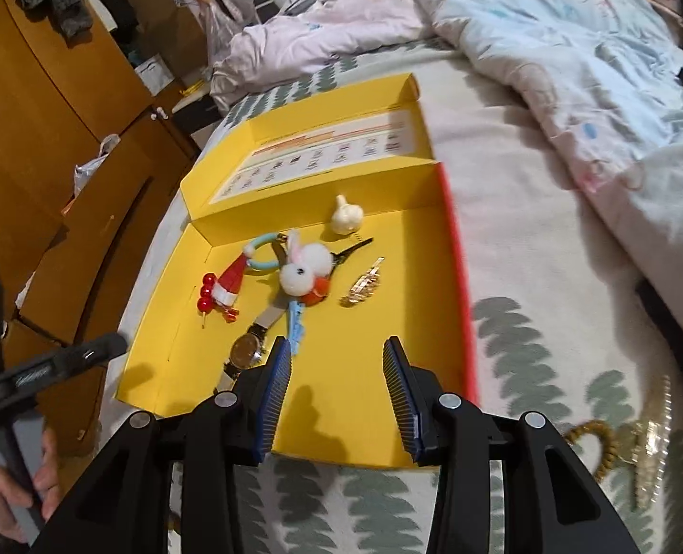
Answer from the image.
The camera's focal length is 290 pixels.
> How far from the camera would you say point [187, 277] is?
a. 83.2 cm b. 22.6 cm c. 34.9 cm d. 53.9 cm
c
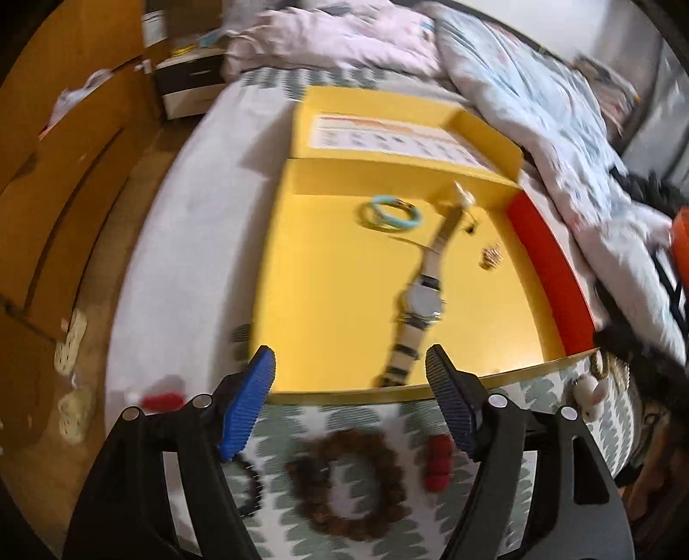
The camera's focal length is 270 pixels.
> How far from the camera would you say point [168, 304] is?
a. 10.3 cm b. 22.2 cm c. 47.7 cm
b
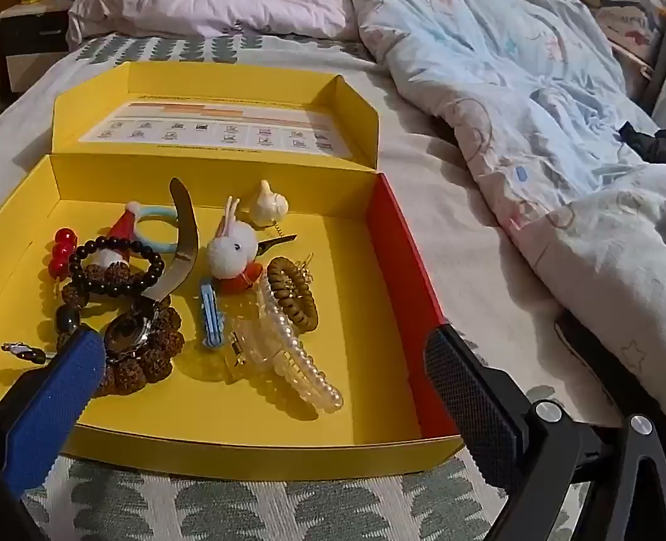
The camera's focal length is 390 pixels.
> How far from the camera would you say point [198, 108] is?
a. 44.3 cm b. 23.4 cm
a
